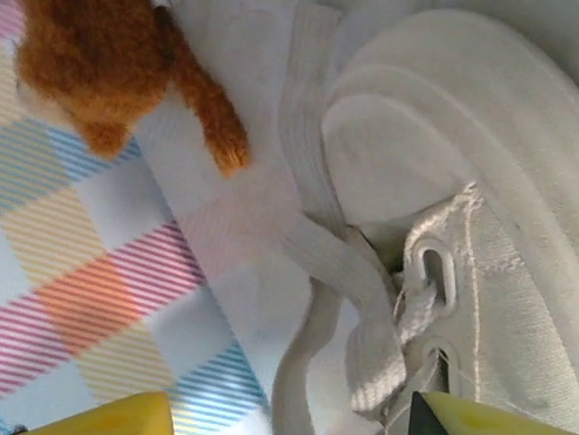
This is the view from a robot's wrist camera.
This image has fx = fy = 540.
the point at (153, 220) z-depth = 648mm
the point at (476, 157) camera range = 139mm
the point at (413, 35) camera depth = 154mm
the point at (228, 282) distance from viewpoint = 534mm
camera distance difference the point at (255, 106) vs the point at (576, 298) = 177mm
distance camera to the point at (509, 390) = 147mm
